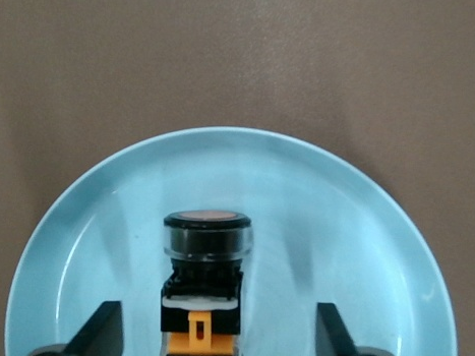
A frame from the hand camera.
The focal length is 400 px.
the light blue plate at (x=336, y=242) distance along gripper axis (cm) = 0.8
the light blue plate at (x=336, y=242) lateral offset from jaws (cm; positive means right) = 5.0
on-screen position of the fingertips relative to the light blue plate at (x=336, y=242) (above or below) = below
